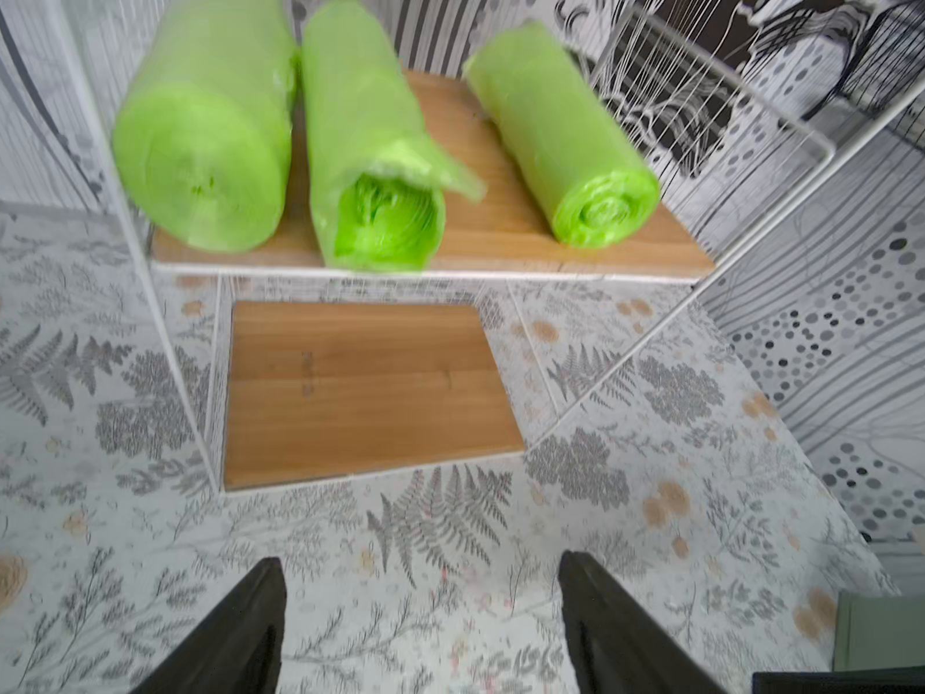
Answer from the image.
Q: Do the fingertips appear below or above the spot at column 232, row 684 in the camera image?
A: The fingertips appear above the spot at column 232, row 684 in the camera image.
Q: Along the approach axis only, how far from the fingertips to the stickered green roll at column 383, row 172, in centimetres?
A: Around 6.7 cm forward.
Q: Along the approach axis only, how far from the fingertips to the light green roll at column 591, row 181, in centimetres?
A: Around 12.7 cm forward.
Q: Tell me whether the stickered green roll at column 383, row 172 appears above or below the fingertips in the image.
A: The stickered green roll at column 383, row 172 appears above the fingertips in the image.
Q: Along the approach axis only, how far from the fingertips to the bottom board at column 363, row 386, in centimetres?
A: Around 27.9 cm forward.
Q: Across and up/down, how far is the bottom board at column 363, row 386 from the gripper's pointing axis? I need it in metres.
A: Aligning the claw with the bottom board at column 363, row 386 in the end effector's frame takes 0.056 m to the left and 0.125 m down.
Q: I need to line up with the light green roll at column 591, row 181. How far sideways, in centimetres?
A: 7.8 cm to the right, more or less.
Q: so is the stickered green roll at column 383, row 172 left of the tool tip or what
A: yes
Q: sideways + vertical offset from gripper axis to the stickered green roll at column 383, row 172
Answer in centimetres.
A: Go 1.1 cm to the left and 7.9 cm up.
